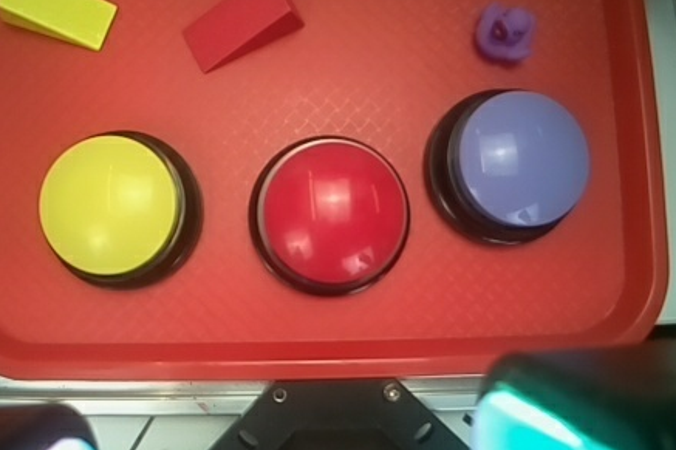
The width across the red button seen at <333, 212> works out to 3 inches.
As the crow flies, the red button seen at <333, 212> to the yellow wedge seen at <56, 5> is 8 inches.
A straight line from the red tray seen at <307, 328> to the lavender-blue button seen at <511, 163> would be 6 inches long.
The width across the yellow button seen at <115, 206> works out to 3 inches.
